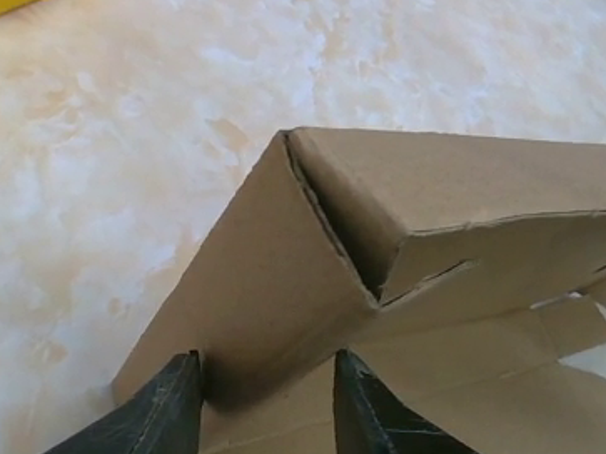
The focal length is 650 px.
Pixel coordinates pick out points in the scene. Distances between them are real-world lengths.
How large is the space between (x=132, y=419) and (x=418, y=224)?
54 mm

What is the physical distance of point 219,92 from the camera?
0.312 m

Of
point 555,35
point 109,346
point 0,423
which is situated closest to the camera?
point 0,423

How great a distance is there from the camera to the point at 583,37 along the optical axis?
20.72 inches

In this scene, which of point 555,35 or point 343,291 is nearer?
point 343,291

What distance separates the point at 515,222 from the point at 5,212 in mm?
179

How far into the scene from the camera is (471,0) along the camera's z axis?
48.2 centimetres

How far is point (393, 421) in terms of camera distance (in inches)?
3.96

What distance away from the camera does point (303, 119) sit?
1.070ft

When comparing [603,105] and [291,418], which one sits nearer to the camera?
[291,418]

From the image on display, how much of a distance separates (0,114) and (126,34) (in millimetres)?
82

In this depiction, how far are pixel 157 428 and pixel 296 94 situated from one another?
0.852ft

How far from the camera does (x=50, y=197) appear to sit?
0.238 meters

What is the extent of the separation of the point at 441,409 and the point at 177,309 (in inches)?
5.41

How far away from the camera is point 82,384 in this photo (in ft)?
0.657

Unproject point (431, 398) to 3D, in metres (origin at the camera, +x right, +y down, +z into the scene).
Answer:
(0.050, 0.067, 0.254)

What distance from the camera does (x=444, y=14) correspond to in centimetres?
45.3

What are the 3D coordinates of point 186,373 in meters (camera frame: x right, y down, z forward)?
(-0.023, 0.029, 0.127)

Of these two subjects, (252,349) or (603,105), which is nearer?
(252,349)

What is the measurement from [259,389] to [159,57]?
0.216m

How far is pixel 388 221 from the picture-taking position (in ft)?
0.336

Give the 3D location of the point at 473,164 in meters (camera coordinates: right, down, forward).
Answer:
(0.031, -0.011, 0.125)

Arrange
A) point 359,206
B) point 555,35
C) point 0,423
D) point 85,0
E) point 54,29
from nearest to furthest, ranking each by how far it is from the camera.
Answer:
point 359,206
point 0,423
point 54,29
point 85,0
point 555,35
